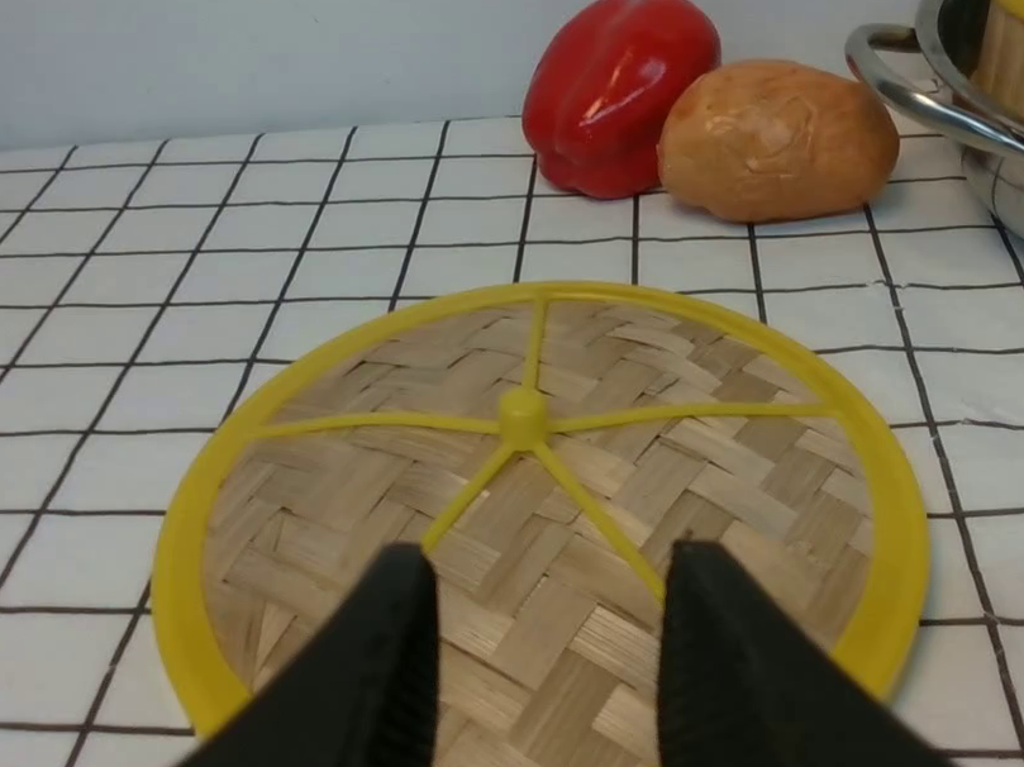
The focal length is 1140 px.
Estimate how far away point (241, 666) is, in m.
0.28
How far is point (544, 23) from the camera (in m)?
0.53
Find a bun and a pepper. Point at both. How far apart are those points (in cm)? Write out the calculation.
Bun: at (775, 137), depth ≈ 42.0 cm
Pepper: at (618, 86), depth ≈ 45.2 cm
Gap across the image ≈ 6.1 cm
Depth gap = 45.2 - 42.0 = 3.2 cm
Total distance = √(gap across the image² + depth gap²) = √(6.1² + 3.2²) = 6.9 cm
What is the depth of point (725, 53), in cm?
54.1
